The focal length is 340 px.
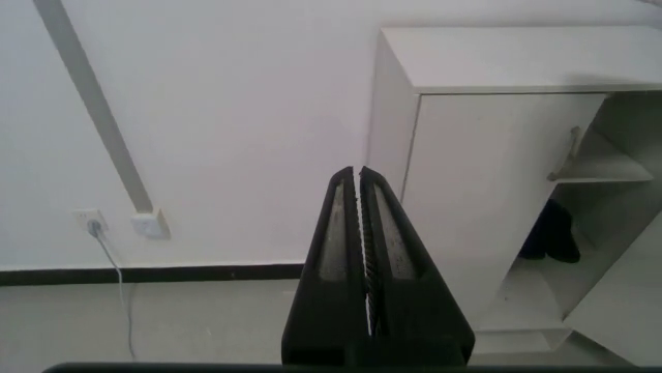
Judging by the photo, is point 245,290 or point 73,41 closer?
point 73,41

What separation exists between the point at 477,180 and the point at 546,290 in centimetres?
56.4

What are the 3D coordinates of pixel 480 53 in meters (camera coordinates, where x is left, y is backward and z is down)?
(-0.203, -0.456, -0.185)

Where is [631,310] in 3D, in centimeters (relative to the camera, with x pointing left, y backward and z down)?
(-59.3, -66.4, 23.4)

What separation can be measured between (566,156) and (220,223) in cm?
71.6

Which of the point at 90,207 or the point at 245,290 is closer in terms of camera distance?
the point at 90,207

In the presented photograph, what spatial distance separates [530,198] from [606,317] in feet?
1.408

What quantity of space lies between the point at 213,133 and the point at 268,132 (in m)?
0.109

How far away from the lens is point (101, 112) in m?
0.633

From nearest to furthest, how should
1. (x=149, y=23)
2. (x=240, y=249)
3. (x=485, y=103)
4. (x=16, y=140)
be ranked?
(x=485, y=103)
(x=149, y=23)
(x=16, y=140)
(x=240, y=249)

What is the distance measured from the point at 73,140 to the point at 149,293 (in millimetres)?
477

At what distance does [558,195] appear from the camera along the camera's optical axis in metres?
0.791

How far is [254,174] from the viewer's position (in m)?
0.754

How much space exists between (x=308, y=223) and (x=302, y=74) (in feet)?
1.238

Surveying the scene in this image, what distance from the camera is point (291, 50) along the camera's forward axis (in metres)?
0.589

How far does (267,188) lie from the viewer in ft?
2.560

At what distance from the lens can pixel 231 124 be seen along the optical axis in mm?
674

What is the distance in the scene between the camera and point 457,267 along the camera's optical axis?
60.0 centimetres

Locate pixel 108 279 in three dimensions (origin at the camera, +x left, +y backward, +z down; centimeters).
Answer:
(62.8, -95.8, 24.9)

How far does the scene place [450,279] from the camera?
0.623m

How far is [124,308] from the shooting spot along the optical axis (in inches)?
36.47

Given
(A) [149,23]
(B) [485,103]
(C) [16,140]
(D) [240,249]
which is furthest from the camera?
(D) [240,249]

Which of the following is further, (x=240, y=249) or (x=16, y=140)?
(x=240, y=249)
